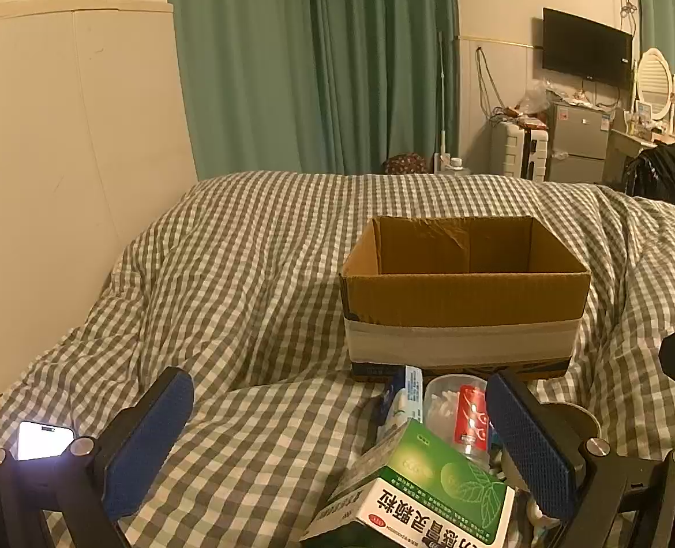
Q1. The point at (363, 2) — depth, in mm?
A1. The depth is 1831 millimeters.

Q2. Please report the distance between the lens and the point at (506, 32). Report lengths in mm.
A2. The point at (506, 32) sits about 1700 millimeters away.

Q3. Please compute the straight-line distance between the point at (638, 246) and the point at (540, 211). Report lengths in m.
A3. approx 0.217 meters

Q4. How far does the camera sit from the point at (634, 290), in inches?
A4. About 12.9 inches from the camera.

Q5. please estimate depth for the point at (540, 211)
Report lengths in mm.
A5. Roughly 618 millimeters from the viewpoint.

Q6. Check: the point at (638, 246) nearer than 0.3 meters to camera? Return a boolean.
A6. false

